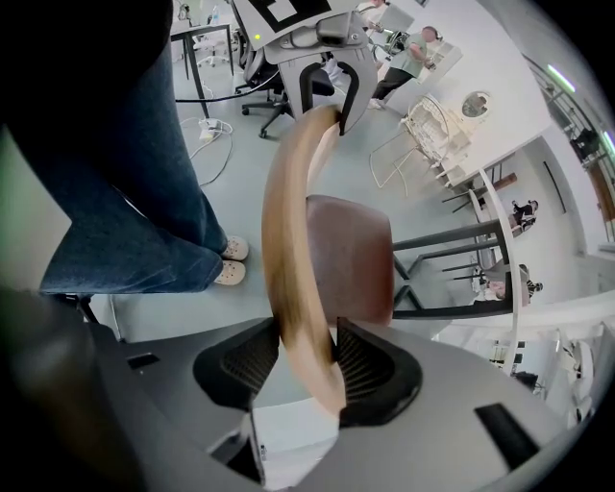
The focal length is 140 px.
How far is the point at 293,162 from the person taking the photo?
0.296 feet

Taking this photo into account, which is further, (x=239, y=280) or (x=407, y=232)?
(x=407, y=232)

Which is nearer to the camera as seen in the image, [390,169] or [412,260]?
[412,260]

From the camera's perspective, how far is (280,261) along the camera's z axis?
8.2cm

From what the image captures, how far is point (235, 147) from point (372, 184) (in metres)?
1.08

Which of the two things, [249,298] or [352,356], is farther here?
[249,298]

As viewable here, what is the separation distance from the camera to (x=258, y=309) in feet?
2.24

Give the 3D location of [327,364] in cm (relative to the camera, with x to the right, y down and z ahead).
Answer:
(1.1, 7.2, 7.4)

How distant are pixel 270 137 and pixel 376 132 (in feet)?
4.33

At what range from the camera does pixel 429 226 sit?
1236mm

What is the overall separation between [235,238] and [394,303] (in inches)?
40.81

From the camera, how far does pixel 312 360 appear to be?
7.3 centimetres

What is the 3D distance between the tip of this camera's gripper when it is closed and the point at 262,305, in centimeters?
67.7

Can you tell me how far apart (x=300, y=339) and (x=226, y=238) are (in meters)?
0.68

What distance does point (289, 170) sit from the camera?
0.09m

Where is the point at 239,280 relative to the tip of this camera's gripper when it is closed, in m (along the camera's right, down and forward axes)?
(-0.323, 0.109, 0.541)

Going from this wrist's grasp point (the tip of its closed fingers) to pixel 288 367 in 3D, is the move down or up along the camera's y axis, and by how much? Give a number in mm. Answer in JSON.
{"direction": "down", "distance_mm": 585}

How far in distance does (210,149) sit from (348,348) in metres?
1.20

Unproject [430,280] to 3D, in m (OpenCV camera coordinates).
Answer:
(1.098, 0.304, 1.064)

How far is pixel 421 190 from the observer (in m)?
1.35

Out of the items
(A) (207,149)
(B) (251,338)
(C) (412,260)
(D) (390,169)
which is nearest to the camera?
(B) (251,338)

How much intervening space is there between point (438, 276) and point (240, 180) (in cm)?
185.4

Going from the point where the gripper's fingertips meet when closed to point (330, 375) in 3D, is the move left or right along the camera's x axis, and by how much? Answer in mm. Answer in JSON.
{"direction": "right", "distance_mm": 21}

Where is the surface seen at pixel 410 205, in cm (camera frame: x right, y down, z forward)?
(99.5, -40.3, 120.9)

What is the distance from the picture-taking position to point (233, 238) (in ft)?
2.23

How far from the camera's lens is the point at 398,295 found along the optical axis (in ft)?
2.90

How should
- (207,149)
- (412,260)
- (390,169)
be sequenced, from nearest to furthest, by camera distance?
(207,149) → (412,260) → (390,169)
